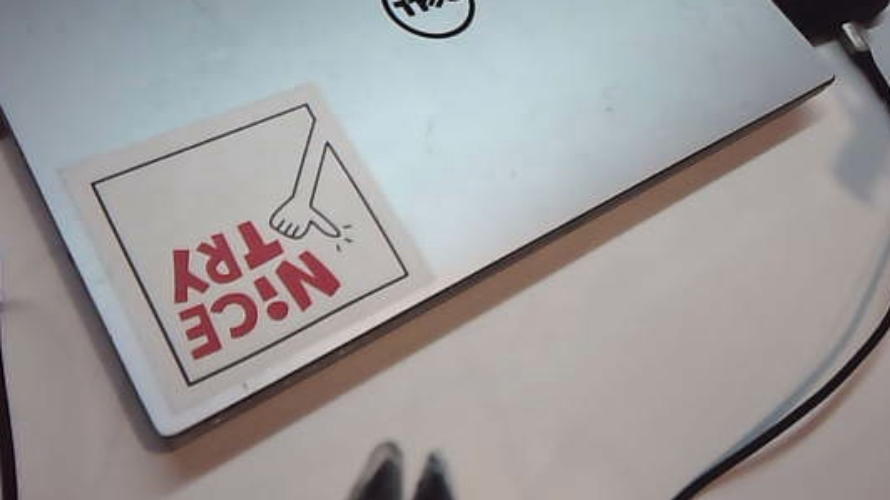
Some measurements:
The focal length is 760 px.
[request] To bring the white sticker at (243, 229) over to the silver laptop at (313, 67), does the robot need to move it down or up in the image?
a: down b: up
[reply] b: up
[request] Is the white sticker at (243, 229) too big across to fit between gripper fingers set to 50 mm?
a: Yes b: No
[reply] a: Yes
